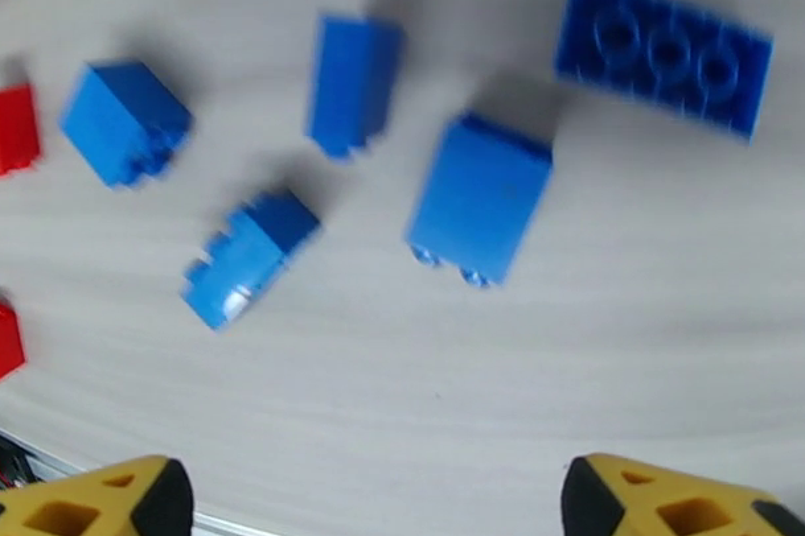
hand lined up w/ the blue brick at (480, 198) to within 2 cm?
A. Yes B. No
B.
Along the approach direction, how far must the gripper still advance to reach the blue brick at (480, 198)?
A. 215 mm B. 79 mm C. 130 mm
B.
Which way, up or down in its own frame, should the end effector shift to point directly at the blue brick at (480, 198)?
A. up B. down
A.
